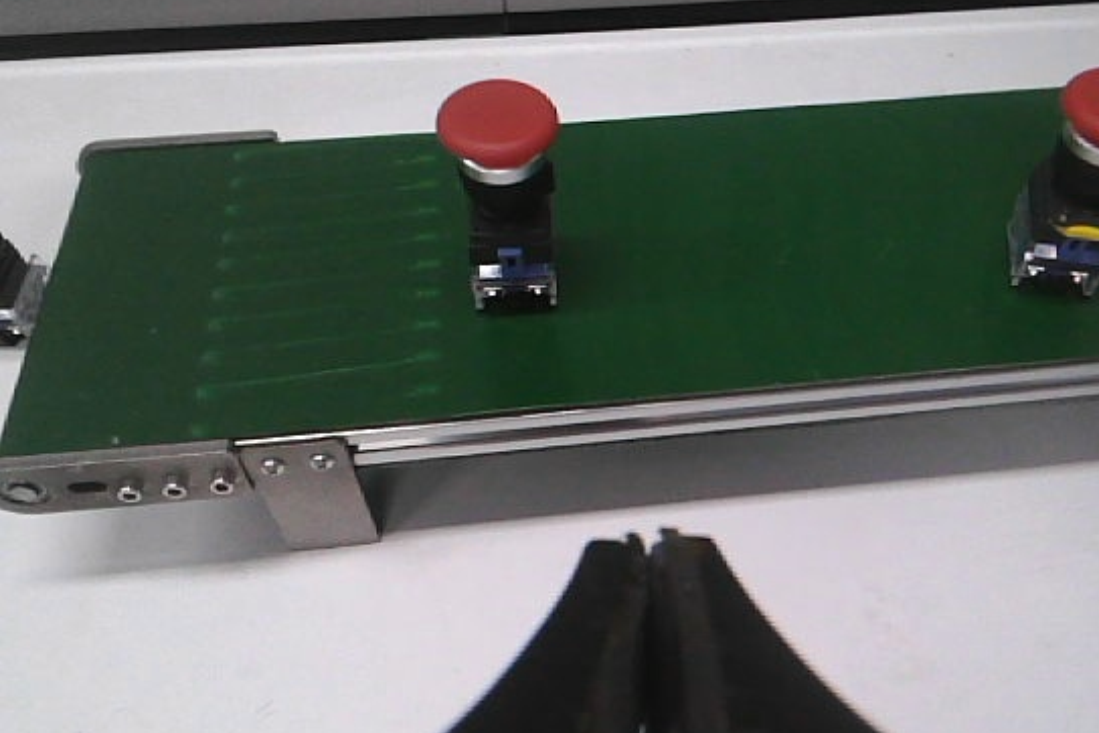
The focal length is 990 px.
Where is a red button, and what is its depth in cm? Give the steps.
Location: (498, 122)
Opposite edges: (438, 124), (557, 124)
Apparent span = 557 − 438 = 119 px
True span ≈ 3.7 cm
Distance from the camera = focal length × true span / apparent span = 990 × 3.7 / 119 = 30.8 cm
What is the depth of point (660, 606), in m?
0.107
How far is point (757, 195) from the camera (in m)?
0.395
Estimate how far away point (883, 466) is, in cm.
40.3
